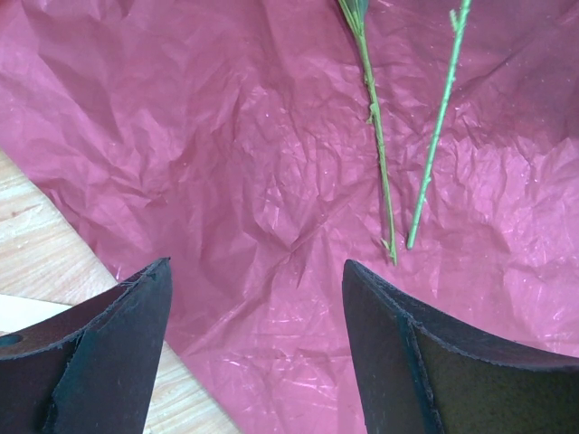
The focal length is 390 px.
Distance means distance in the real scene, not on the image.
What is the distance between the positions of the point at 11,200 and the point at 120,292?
240 millimetres

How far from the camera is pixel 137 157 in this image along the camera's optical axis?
11.69 inches

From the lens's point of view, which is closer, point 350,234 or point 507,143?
point 350,234

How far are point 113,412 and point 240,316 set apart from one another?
222mm

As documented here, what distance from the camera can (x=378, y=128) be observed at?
35.6cm

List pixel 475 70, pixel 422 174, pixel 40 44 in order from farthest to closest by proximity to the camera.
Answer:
pixel 475 70 → pixel 422 174 → pixel 40 44

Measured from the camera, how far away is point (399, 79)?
0.37 metres

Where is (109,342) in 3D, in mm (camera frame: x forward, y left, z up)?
(82, 39, -27)

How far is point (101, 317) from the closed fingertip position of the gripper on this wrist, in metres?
0.07

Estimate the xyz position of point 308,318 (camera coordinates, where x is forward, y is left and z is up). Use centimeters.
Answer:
(32.0, -1.5, -8.3)

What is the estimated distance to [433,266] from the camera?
0.36 metres

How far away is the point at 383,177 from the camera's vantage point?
35.3cm

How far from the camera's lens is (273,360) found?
307 millimetres

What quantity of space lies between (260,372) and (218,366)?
0.03 metres

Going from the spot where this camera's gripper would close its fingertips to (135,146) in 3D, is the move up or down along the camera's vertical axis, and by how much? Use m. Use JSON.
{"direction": "up", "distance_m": 0.074}

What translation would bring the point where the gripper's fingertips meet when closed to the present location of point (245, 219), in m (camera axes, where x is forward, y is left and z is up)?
(0.168, 0.023, 0.017)

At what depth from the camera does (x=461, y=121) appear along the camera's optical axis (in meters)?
0.38

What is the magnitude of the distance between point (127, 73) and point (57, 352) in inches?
11.06

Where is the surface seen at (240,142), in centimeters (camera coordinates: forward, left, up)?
(32.2, 4.1, 6.2)

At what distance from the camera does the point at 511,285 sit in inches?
14.73

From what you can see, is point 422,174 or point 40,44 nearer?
point 40,44

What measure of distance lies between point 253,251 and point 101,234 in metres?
0.12

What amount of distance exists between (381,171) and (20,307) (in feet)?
1.01

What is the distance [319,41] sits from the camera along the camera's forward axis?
353 millimetres

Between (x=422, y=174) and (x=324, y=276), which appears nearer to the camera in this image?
(x=324, y=276)

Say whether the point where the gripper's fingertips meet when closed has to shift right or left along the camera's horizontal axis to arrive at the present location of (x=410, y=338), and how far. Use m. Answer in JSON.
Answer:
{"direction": "right", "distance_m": 0.039}

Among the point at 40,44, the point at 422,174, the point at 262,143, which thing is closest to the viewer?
the point at 40,44
